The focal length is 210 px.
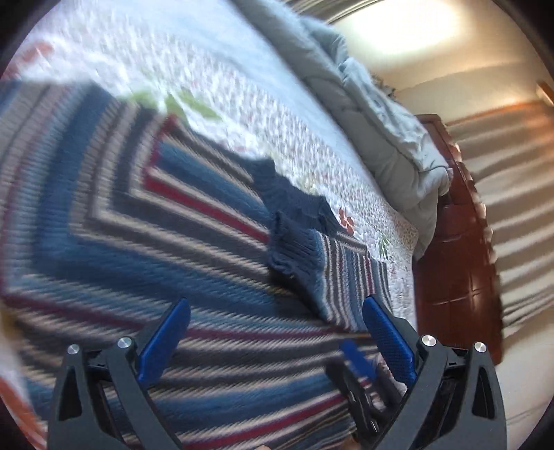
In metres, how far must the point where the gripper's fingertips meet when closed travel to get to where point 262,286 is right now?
0.07

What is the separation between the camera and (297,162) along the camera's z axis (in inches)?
14.10

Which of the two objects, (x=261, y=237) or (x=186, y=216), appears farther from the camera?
(x=261, y=237)

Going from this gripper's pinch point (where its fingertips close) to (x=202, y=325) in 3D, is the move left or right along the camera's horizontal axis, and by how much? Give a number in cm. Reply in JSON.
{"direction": "left", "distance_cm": 5.5}

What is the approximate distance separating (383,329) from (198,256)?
13.6cm

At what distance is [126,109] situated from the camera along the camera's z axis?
0.13m

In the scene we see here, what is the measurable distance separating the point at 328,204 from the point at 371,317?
284mm

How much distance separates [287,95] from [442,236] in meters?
1.11

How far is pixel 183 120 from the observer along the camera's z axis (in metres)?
0.20

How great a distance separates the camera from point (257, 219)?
22.5cm

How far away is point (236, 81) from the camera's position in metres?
0.31

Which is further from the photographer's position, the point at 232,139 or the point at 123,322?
the point at 232,139

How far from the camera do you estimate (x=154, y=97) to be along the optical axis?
171mm

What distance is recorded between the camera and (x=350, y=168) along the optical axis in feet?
1.84

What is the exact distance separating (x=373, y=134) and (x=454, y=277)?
89.1cm

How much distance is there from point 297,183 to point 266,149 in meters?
0.07

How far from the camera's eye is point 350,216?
457mm

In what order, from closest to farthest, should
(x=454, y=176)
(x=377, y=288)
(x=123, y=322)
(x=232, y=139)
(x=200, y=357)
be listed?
(x=123, y=322) < (x=200, y=357) < (x=232, y=139) < (x=377, y=288) < (x=454, y=176)

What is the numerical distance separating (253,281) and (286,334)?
67 millimetres

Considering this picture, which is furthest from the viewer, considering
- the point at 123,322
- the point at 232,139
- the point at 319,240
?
the point at 319,240

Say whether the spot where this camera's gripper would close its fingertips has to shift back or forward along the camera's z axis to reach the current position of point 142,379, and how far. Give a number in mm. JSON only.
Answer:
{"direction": "back", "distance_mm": 79}

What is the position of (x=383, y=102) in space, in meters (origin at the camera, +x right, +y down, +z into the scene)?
(0.416, -0.520, 0.635)

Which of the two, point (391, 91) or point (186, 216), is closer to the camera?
point (186, 216)

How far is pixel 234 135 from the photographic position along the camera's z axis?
0.841 feet

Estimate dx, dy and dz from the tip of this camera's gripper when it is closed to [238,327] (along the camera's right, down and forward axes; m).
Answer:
(-0.032, 0.042, 0.032)

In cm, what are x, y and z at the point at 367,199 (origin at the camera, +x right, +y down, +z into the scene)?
(26.5, -10.4, 57.6)

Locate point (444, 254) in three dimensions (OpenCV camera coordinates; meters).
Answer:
(0.941, 0.111, 0.916)
